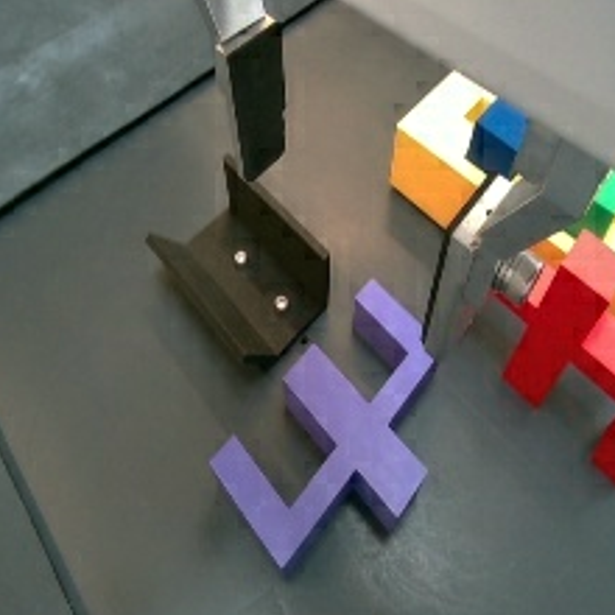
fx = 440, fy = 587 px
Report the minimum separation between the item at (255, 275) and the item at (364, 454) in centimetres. 2
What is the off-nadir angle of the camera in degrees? 36
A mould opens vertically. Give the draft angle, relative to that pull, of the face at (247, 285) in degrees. 90
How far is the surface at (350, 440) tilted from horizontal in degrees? 0
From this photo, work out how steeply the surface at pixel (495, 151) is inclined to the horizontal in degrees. 89
